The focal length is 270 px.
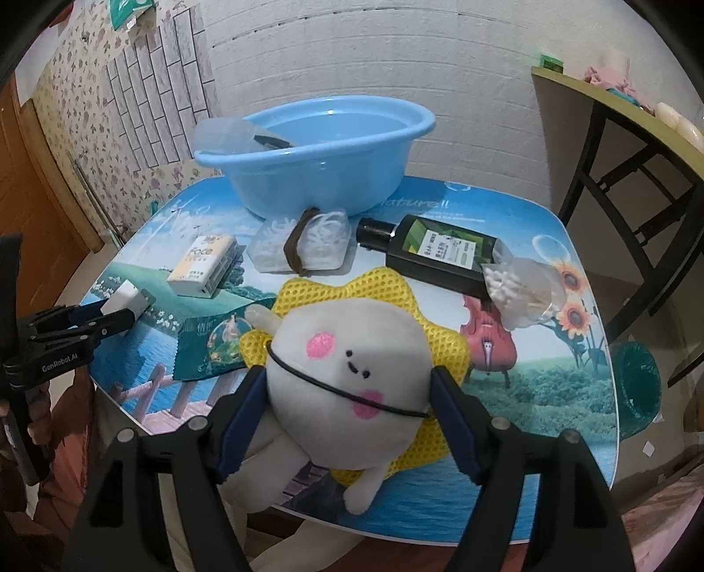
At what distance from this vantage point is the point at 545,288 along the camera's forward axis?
14.1 cm

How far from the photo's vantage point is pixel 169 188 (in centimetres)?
94.7

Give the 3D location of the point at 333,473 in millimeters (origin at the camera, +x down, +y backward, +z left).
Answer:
(85, -110, 7)

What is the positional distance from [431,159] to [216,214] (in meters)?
0.621

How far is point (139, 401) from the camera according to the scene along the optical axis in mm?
150

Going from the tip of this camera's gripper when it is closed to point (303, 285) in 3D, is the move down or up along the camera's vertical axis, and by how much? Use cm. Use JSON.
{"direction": "up", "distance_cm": 4.2}

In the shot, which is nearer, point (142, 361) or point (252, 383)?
point (252, 383)

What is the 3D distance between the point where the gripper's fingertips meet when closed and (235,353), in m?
0.083

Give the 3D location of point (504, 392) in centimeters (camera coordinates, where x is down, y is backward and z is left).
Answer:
(6.0, -14.1, -9.8)

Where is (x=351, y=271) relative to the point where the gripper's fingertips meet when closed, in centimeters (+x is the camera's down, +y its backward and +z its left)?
(-5.7, -8.7, -0.1)

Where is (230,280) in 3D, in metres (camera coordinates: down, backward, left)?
(-0.014, -0.222, 0.105)

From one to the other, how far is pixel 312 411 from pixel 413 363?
0.043 meters

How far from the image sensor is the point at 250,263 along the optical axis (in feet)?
0.766

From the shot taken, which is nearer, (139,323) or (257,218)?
(139,323)

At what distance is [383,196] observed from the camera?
9.92 inches

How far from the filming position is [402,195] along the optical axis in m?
0.288

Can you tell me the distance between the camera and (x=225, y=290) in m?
0.215

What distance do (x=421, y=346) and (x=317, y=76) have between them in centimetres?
75.5

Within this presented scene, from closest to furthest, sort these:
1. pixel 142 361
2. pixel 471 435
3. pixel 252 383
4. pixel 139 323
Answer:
pixel 471 435 → pixel 252 383 → pixel 142 361 → pixel 139 323

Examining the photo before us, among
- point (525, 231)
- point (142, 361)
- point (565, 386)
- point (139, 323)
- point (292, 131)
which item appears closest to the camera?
point (565, 386)

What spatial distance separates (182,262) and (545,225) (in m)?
0.388

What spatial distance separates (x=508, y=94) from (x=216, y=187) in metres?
0.709

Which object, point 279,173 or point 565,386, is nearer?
point 565,386

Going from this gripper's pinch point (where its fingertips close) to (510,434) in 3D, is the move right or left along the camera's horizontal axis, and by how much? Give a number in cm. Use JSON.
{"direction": "right", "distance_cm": 4.8}

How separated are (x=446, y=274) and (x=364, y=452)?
13.5 cm

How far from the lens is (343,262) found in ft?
0.732

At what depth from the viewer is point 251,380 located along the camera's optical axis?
0.310 feet
